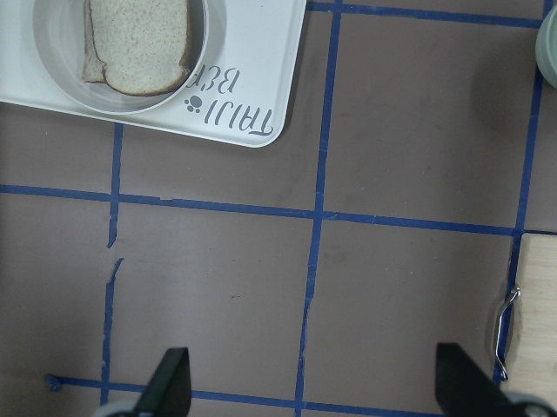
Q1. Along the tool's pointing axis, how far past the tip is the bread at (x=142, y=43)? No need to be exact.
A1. 31 cm.

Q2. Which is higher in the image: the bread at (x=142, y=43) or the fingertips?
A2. In the image, the bread at (x=142, y=43) appears higher than the fingertips.

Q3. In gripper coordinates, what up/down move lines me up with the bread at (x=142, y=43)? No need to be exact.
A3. You'd move 21 cm up.

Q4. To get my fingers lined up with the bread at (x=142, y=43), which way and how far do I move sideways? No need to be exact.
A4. Something like 17 cm to the left.

